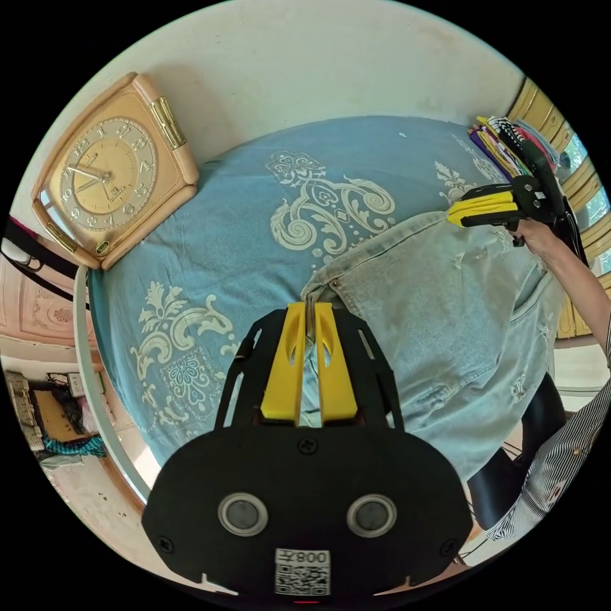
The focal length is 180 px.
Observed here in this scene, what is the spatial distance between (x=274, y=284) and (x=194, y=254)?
0.158 metres

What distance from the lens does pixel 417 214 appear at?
264 mm

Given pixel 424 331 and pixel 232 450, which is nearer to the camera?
pixel 232 450

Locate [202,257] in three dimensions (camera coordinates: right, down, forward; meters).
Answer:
(-0.174, -0.088, 0.262)

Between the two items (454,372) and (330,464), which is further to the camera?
(454,372)

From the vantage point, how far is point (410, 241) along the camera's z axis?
0.855ft

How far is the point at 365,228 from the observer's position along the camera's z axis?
10.32 inches

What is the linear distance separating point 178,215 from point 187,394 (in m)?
0.338

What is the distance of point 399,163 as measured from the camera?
281mm

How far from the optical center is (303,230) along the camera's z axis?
0.864 feet

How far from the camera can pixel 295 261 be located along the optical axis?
257mm

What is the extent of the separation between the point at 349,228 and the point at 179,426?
1.423 ft

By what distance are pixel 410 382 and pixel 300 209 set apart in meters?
0.314

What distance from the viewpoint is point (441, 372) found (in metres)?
0.216

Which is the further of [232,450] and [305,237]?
[305,237]

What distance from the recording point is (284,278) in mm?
254

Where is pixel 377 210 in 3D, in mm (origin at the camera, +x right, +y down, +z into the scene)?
(122, -172, 266)

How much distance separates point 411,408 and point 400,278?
193 millimetres

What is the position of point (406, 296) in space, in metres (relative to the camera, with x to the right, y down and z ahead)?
(0.152, -0.022, 0.249)

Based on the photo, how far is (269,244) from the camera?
26.1cm

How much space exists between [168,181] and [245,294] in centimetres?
30.2
